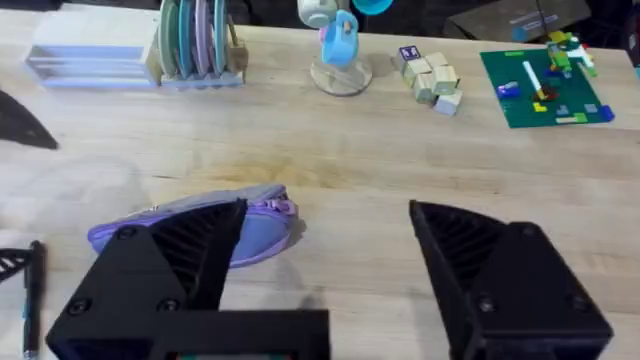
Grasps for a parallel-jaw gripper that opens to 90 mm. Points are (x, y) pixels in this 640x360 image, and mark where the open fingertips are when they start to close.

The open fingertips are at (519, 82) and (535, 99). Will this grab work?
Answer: No

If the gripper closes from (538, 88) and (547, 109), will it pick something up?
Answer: Yes

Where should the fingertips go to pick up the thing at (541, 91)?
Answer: [[530, 82], [552, 115]]

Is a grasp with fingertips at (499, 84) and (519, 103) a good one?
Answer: Yes

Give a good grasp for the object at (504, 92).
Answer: [[495, 83], [501, 105]]

